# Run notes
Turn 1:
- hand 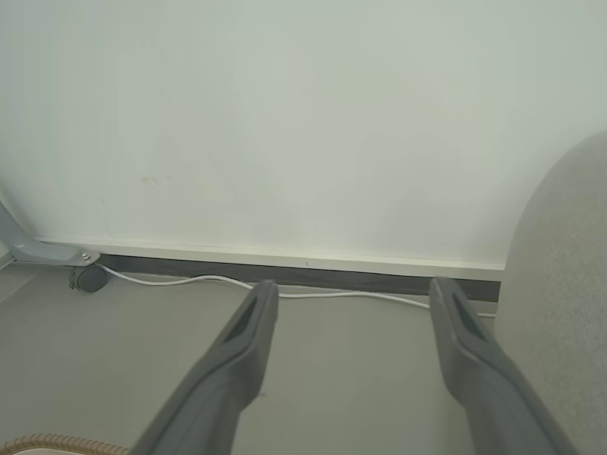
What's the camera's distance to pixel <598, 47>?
Around 36.9 centimetres.

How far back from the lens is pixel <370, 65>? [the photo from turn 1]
The camera is 46.3 centimetres from pixel <370, 65>.

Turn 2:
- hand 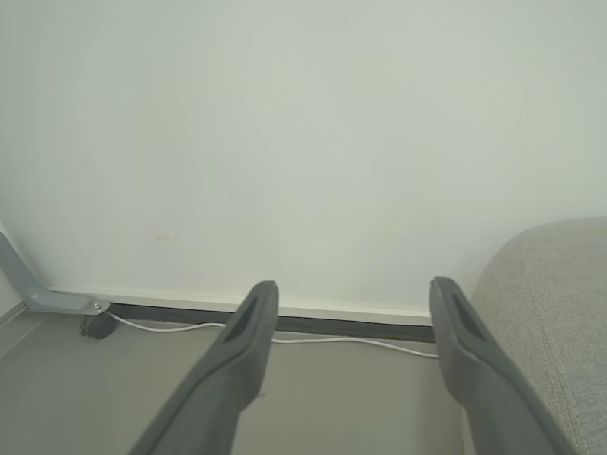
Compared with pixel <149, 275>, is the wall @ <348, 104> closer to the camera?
Yes.

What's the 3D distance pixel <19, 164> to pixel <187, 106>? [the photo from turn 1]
~42.9 centimetres

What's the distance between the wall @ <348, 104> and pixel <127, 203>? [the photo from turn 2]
About 47.2 centimetres, straight-line.

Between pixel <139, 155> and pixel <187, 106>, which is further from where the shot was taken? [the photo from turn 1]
Pixel <139, 155>, I'd say.

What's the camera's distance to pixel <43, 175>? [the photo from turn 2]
Roughly 78.1 centimetres.

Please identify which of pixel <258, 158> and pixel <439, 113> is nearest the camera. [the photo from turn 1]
Pixel <439, 113> is closer.

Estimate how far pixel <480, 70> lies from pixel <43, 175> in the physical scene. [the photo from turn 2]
roughly 79.5 centimetres

